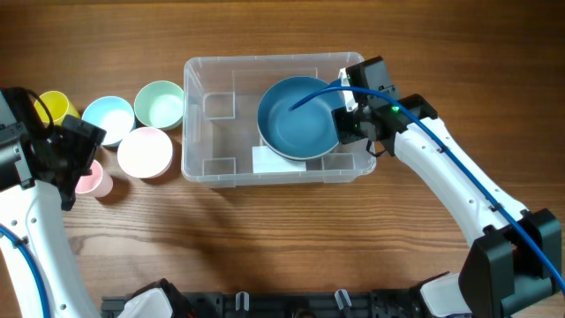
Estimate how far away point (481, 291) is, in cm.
44.6
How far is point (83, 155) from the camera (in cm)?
61.0
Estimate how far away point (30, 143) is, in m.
0.444
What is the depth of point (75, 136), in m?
0.607
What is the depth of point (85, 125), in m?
0.628
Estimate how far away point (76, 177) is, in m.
0.609
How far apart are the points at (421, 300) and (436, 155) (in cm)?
31.4
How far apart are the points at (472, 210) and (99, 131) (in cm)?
54.1
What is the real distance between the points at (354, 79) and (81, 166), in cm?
44.2
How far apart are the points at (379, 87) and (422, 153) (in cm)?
14.4
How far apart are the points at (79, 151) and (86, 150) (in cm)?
1.1
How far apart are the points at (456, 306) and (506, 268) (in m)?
0.187
